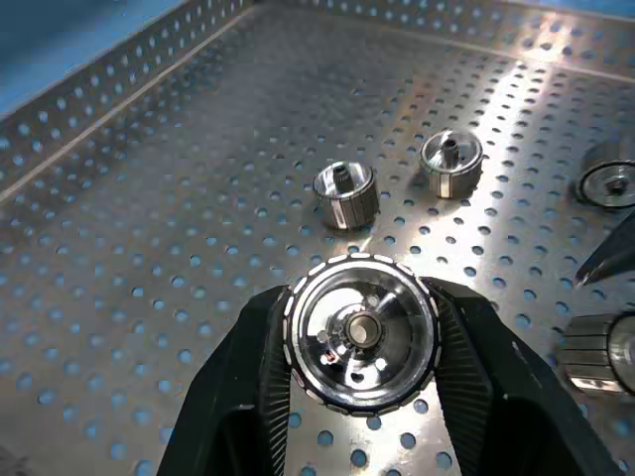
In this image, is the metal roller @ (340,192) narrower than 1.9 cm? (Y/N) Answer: N
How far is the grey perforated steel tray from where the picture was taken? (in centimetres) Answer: Its depth is about 31.3 cm.
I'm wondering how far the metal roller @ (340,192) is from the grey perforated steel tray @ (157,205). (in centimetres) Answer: Just about 14.9 cm.
